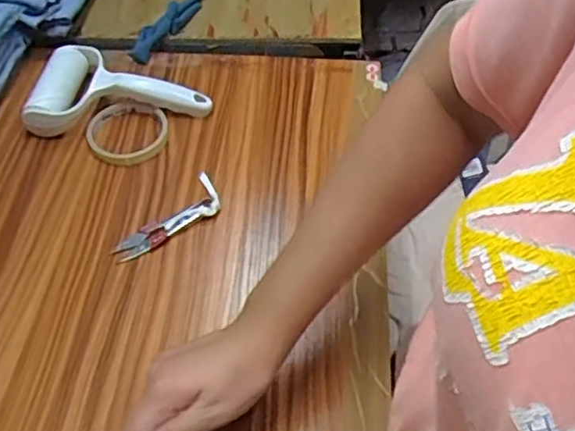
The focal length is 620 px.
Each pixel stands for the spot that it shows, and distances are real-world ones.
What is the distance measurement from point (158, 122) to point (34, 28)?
0.20 m

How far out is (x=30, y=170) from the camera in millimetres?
638

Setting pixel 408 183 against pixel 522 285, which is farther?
pixel 408 183

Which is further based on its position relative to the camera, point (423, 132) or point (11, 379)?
point (11, 379)

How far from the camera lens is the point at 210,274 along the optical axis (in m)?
0.56

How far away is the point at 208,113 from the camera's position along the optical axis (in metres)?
0.68

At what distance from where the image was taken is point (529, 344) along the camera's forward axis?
0.643 feet

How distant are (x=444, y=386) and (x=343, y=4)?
0.66 m

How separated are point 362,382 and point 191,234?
0.20 meters

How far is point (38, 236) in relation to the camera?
0.58 metres

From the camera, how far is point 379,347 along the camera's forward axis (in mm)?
518

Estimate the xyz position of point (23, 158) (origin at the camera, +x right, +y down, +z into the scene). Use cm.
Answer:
(-28.0, -6.0, 65.1)

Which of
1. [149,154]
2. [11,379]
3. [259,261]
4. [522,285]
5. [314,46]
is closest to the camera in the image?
[522,285]

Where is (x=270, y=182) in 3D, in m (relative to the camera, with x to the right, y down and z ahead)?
(-0.017, -0.034, 0.630)

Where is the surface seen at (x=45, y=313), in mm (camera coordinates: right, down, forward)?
(-208, 84, 536)

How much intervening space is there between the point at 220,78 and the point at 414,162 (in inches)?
14.32

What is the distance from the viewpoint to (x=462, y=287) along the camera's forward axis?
0.22m

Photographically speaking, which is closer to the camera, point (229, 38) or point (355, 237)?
point (355, 237)

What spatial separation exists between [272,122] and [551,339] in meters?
0.52

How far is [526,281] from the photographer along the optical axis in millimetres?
200

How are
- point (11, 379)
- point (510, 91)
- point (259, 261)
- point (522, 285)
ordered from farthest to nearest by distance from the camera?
point (259, 261), point (11, 379), point (510, 91), point (522, 285)

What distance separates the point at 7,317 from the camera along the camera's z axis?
0.53 metres

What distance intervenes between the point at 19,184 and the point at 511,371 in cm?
55.0
